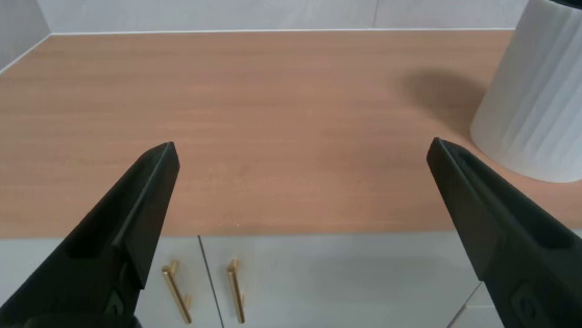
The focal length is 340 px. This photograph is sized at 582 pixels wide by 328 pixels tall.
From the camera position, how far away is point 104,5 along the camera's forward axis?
74.1 centimetres

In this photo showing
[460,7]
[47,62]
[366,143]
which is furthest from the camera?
[460,7]

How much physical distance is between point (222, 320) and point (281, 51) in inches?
20.75

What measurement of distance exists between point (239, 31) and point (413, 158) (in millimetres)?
541

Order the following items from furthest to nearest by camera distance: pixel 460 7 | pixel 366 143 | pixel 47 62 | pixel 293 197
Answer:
pixel 460 7 → pixel 47 62 → pixel 366 143 → pixel 293 197

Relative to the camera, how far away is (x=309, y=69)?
0.661 meters

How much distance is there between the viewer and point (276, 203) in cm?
38.8

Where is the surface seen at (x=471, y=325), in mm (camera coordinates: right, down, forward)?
(326, 292, 626)

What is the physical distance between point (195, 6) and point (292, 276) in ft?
2.049

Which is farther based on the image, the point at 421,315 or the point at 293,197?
the point at 421,315

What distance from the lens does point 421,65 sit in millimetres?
698

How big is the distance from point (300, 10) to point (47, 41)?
0.566 meters

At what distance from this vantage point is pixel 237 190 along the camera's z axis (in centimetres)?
39.9

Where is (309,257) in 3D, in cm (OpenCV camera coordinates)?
(2.1, 11.5, 42.2)

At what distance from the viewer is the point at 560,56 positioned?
0.365 m

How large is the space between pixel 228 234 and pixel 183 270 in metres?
0.112

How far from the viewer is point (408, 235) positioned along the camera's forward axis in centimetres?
39.6

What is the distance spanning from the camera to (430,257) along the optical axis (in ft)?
1.443

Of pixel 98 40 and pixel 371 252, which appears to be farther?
pixel 98 40

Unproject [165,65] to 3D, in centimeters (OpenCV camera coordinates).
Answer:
(-24.3, -18.9, 65.3)

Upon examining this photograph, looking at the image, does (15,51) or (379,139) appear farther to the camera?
(15,51)

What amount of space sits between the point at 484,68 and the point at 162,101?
61.5cm

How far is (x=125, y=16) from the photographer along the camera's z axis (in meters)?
0.760
